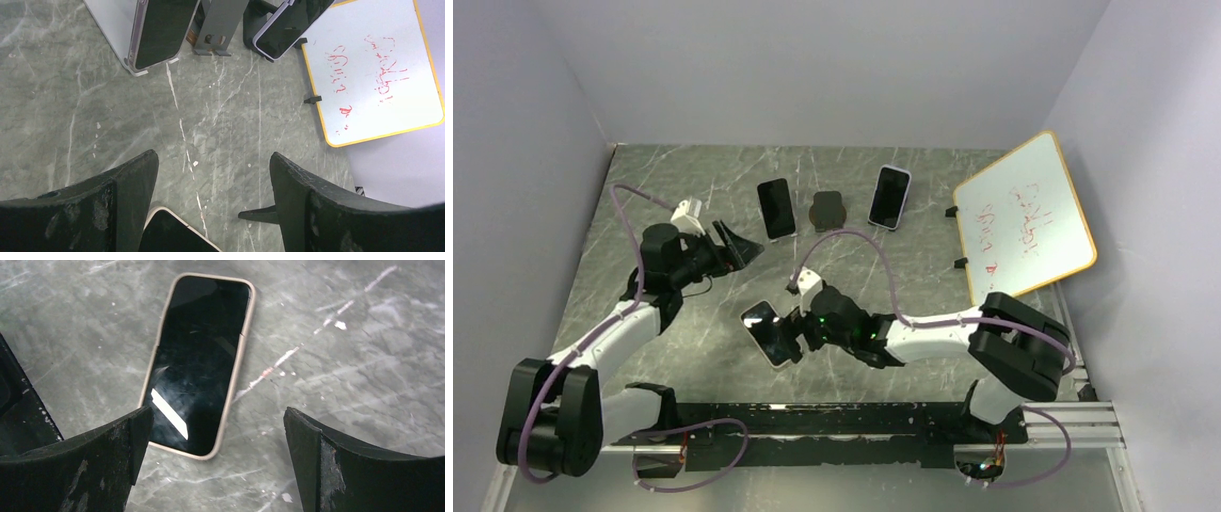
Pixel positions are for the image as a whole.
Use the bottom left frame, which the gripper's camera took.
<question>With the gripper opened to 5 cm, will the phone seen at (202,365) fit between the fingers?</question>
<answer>Nope</answer>
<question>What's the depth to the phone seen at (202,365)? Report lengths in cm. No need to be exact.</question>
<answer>Approximately 19 cm</answer>
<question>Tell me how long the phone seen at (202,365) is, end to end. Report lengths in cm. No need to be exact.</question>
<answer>Approximately 15 cm</answer>
